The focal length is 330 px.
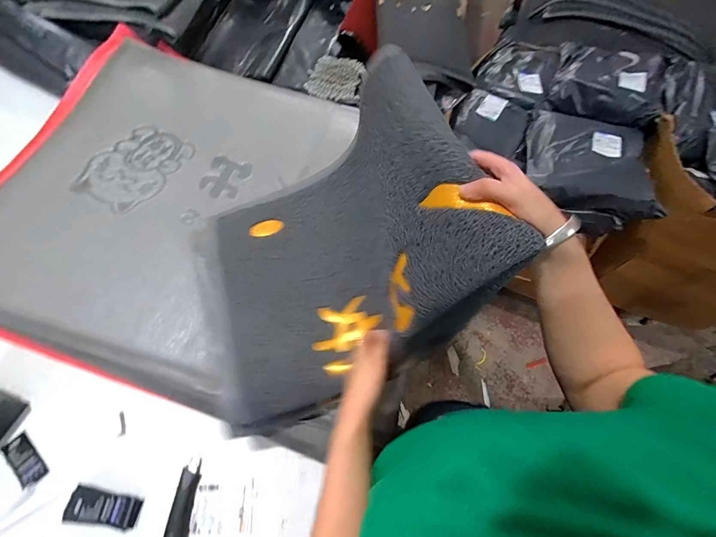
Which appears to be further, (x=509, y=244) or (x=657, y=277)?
(x=657, y=277)

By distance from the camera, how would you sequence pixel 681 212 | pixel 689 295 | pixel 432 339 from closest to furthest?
1. pixel 432 339
2. pixel 681 212
3. pixel 689 295

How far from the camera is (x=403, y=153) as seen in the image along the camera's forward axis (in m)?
0.404

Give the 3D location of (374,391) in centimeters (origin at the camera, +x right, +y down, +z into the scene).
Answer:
(2.0, 15.5, 40.9)

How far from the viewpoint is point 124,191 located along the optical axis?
2.276ft

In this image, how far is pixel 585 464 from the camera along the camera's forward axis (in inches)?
8.94

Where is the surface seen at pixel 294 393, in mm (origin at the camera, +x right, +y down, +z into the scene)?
(-96, 190, 494)

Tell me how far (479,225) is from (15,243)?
31.54 inches

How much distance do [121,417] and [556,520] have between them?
66.0 centimetres

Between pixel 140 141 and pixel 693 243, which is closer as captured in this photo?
pixel 140 141

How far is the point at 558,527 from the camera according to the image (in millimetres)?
195

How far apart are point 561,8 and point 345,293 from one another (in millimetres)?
1716

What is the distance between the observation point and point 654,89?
3.501 ft

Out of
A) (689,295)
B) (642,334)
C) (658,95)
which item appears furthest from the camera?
(642,334)

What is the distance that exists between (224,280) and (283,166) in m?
0.319

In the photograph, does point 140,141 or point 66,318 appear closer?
point 66,318

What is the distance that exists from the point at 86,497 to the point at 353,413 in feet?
1.543

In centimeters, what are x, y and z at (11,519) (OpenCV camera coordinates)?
(-51.6, 37.4, 48.6)

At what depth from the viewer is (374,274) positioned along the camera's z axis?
1.828ft

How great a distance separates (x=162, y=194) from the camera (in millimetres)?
700

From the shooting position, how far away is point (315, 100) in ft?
2.992

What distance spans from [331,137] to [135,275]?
0.515 m

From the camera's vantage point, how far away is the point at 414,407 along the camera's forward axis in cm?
133.5
